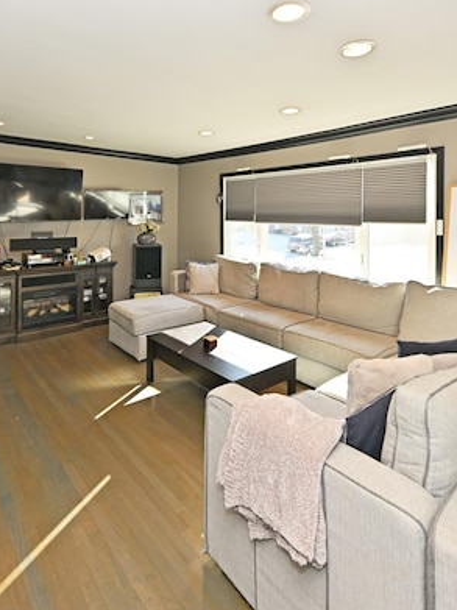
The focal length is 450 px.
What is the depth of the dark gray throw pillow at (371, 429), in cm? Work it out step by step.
Opposite edges: (391, 389), (377, 460)
Real size ≈ 23.4 cm
Size in the image = √((391 - 377)² + (460 - 389)²) = 72 px
Distance = focal length · real size / size in the image = 450 · 23.4 / 72 = 146.2 cm
